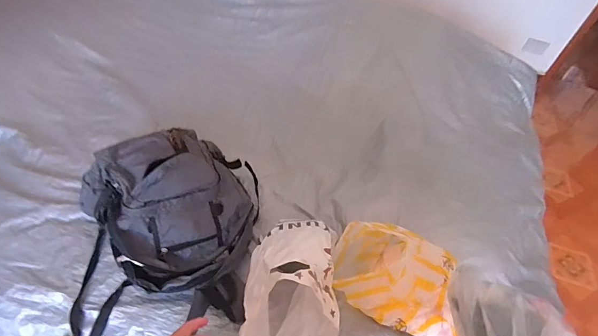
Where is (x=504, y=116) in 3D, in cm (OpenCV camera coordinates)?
(72.4, -18.1, 129.5)

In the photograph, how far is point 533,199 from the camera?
1034 mm

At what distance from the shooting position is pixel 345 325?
677 millimetres

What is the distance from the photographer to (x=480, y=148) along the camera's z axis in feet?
3.508

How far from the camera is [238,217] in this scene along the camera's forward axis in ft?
2.623

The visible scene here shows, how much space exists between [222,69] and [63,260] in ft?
2.660

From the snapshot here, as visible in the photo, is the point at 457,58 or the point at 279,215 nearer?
the point at 279,215

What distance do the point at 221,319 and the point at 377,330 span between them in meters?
0.318

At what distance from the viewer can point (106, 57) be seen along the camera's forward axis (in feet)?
4.012

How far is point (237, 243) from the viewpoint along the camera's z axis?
30.61 inches

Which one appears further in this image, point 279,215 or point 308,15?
point 308,15

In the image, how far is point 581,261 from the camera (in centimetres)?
171.7

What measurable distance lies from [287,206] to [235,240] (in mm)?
190

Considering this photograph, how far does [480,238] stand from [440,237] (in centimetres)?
10.0

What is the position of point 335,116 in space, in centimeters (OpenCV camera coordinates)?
(11.9, -16.7, 120.4)

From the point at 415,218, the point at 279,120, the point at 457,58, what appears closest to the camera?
the point at 415,218

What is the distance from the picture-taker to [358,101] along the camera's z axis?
125.1cm

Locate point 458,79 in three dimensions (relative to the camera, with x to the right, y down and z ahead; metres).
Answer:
(0.586, -0.323, 1.356)

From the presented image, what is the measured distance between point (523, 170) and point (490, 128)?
0.194 metres

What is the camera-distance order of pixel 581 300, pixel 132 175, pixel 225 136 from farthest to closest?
1. pixel 581 300
2. pixel 225 136
3. pixel 132 175

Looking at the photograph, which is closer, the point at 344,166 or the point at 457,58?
the point at 344,166

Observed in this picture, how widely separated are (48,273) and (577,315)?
2006 millimetres

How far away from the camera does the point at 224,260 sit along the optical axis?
769mm
